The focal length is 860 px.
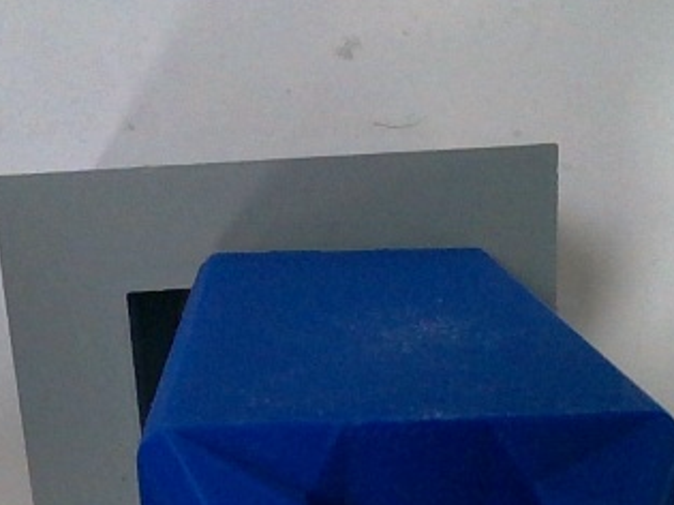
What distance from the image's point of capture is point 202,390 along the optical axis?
0.249ft

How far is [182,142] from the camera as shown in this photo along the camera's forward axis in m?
0.22

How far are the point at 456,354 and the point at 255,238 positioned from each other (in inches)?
2.20

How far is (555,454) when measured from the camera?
71 millimetres

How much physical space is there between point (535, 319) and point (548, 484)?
0.03m

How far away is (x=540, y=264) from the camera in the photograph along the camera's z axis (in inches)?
5.34

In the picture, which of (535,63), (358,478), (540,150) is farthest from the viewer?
(535,63)

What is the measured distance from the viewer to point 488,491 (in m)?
0.07

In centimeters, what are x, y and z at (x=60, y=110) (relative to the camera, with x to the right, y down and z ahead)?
(-6.8, -3.5, 21.2)

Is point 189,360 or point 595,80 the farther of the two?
point 595,80

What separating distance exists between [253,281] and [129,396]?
38mm

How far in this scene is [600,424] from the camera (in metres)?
0.07

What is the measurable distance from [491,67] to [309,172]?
0.346ft

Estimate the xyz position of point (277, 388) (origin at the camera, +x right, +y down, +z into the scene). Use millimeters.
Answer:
(-5, 12, 76)

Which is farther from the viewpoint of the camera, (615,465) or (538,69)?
(538,69)

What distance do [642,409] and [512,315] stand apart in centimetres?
2.9

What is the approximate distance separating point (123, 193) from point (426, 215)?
4.7cm

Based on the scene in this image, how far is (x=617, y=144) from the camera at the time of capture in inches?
8.98

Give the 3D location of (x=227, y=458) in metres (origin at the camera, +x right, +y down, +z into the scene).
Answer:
(-0.009, 0.017, 0.068)

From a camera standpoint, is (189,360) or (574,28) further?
(574,28)

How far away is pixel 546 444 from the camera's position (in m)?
0.07

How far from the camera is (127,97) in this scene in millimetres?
214

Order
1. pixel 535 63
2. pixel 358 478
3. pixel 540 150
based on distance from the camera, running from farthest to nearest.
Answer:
pixel 535 63 → pixel 540 150 → pixel 358 478
